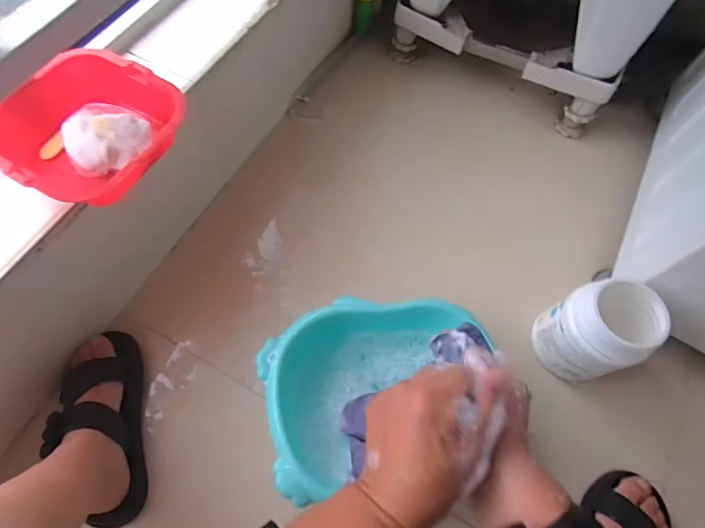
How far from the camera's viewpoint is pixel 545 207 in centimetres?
86.6

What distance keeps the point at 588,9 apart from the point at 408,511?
2.588ft

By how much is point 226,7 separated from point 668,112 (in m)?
0.81

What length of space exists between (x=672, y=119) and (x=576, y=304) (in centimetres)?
46.8

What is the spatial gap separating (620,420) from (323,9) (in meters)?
0.84

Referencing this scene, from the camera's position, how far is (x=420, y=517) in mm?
263

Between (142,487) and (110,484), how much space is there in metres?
0.06

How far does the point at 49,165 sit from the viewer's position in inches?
19.31

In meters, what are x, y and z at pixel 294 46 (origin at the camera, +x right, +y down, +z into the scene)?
(-0.101, -0.376, 0.752)

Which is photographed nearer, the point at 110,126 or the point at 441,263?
the point at 110,126

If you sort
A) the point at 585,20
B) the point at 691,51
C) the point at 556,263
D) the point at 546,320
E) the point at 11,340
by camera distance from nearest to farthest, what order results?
the point at 11,340 → the point at 546,320 → the point at 585,20 → the point at 556,263 → the point at 691,51

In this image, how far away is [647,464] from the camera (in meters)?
0.65

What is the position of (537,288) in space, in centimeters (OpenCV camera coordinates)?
(34.7, 4.6, 84.2)

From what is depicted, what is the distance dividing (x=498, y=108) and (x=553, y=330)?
524 mm

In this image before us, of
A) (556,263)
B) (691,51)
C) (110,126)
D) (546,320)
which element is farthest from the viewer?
(691,51)

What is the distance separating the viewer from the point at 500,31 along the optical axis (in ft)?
3.32

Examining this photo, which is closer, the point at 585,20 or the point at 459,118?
the point at 585,20

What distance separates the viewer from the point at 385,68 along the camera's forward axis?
943 millimetres

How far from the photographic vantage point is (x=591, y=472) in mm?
686

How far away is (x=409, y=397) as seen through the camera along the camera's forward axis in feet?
0.94

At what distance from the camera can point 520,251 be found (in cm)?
87.7

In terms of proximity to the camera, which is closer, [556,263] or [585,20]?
[585,20]

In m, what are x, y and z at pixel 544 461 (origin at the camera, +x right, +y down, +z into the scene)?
(0.315, 0.324, 0.735)
